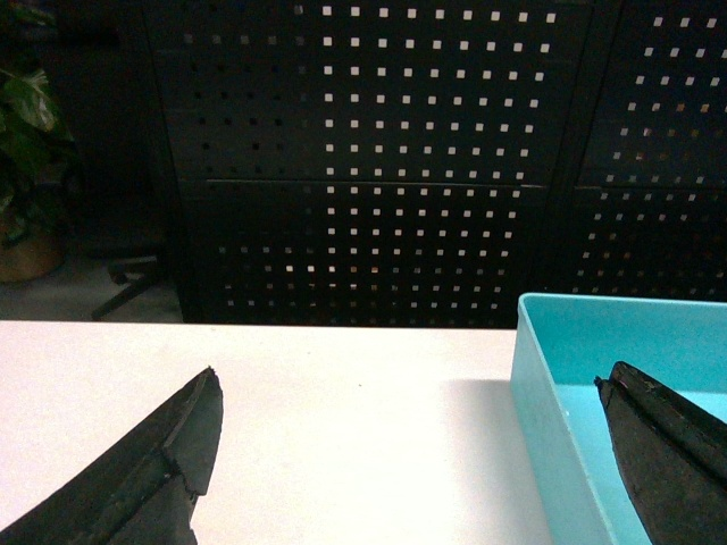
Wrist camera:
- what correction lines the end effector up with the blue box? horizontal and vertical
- 10.8 cm to the right, 15.0 cm down
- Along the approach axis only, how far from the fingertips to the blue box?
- 9.1 cm
